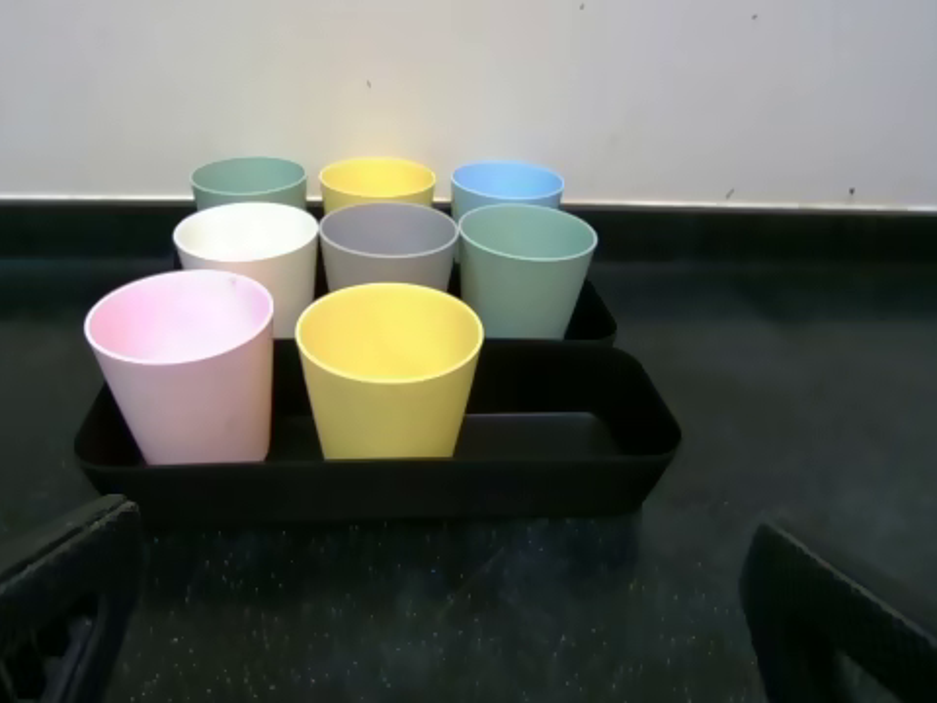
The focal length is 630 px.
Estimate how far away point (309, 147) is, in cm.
46.2
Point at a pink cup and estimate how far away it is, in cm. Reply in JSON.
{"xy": [184, 366], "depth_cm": 23.7}
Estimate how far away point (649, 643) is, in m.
0.241
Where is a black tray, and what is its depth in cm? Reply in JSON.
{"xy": [619, 418], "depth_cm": 33.3}
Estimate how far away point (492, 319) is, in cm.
35.2
